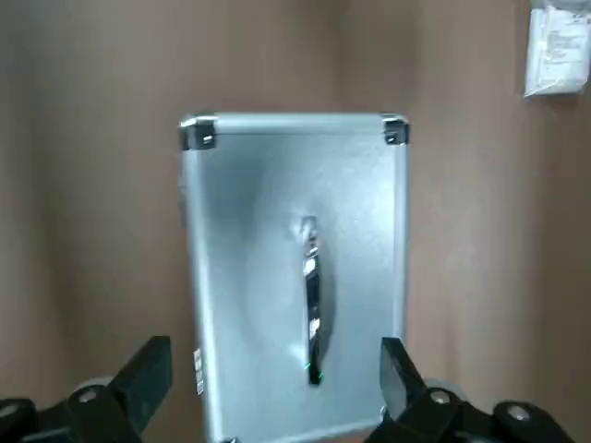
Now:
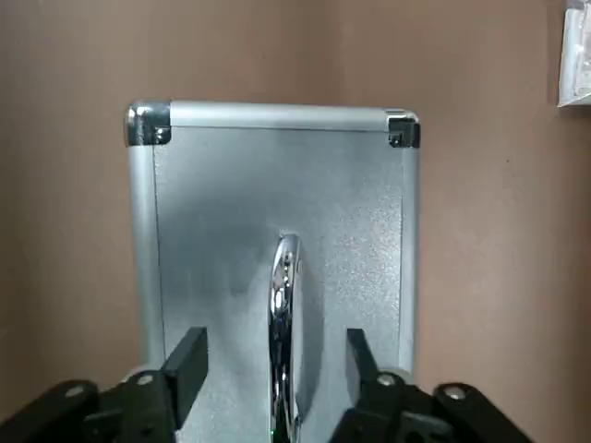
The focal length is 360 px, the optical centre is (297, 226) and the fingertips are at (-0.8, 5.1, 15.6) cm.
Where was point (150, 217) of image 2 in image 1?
[201, 207]
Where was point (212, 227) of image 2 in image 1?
[250, 213]
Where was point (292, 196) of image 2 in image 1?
[311, 186]
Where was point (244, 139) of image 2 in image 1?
[274, 143]
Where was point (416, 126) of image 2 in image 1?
[406, 126]
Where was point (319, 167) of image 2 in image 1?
[330, 162]
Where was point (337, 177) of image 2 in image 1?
[345, 170]
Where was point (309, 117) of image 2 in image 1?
[323, 124]
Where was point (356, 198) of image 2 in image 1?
[361, 187]
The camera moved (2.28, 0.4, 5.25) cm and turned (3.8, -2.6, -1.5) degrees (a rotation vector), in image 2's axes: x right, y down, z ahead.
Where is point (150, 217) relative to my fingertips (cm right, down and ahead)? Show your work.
Match in image 1: (201, 207)
Lens distortion: small
Corrected for the turn = (201, 207) rotated by (-3.8, 2.6, 1.5) degrees = (219, 229)
Parallax in x = 219 - 150 = 69 px
Pixels from centre = 219 - 297 = -78 px
Depth = (focal length · move right - pixels from centre · move ahead) / parallax = (360 · 2.28 - (-78) · 5.25) / 69 = (820.8 - (-409.5)) / 69 = 1230.3 / 69 = 17.8 cm
Right of the camera = (x - centre x) · depth / focal length = (150 - 297) · 17.8 / 360 = -7.3 cm
Down from the camera = (y - centre y) · depth / focal length = (217 - 226) · 17.8 / 360 = -0.4 cm
Offset = (right, down, depth) - fingertips = (-7.3, -0.4, 17.8) - (-0.8, 5.1, 15.6) = (-6.5, -5.5, 2.2) cm
Between the fingers? no
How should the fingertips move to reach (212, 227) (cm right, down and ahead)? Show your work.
Match in image 1: (250, 213)
Lens distortion: small
Corrected for the turn = (250, 213) rotated by (-3.8, 2.6, 1.5) degrees = (267, 236)
Parallax in x = 267 - 212 = 55 px
Pixels from centre = 267 - 297 = -30 px
Depth = (focal length · move right - pixels from centre · move ahead) / parallax = (360 · 2.28 - (-30) · 5.25) / 55 = (820.8 - (-157.5)) / 55 = 978.3 / 55 = 17.8 cm
Right of the camera = (x - centre x) · depth / focal length = (212 - 297) · 17.8 / 360 = -4.2 cm
Down from the camera = (y - centre y) · depth / focal length = (227 - 226) · 17.8 / 360 = 0.0 cm
Offset = (right, down, depth) - fingertips = (-4.2, 0.0, 17.8) - (-0.8, 5.1, 15.6) = (-3.4, -5.1, 2.2) cm
Between the fingers? no
